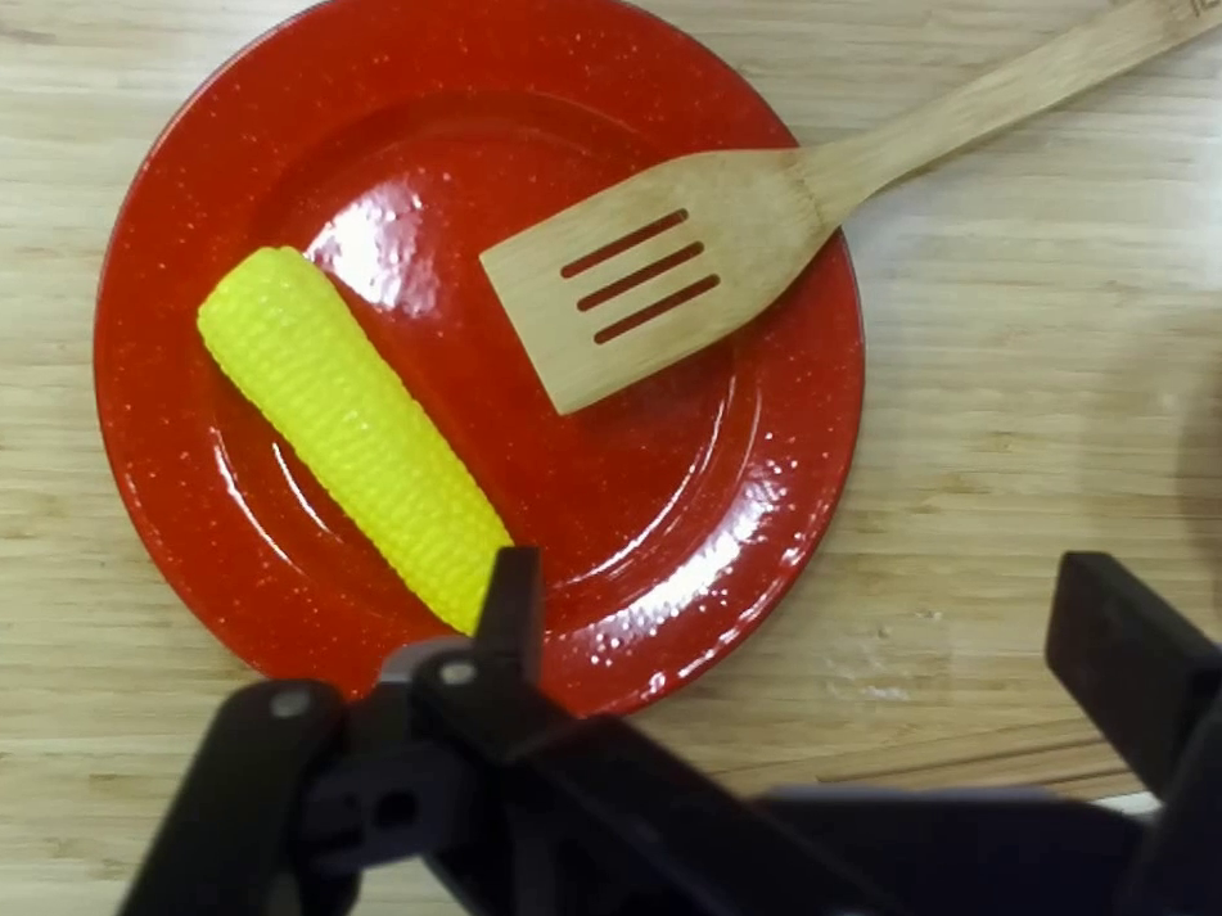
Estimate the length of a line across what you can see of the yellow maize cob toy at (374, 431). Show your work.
Actual size ≈ 3.9 cm
Opposite edges: (318, 480), (412, 399)
Apparent size = √((412 - 318)² + (480 - 399)²) = 124 px
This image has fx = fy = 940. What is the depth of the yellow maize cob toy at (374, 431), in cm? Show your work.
Distance = focal length · actual size / apparent size = 940 · 3.9 / 124 = 29.6 cm
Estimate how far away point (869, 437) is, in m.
0.342
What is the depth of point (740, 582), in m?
0.328
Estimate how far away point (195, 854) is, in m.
0.085
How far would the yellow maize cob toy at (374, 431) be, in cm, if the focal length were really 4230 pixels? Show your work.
Distance = focal length · actual size / apparent size = 4230 · 3.9 / 124 = 133.0 cm
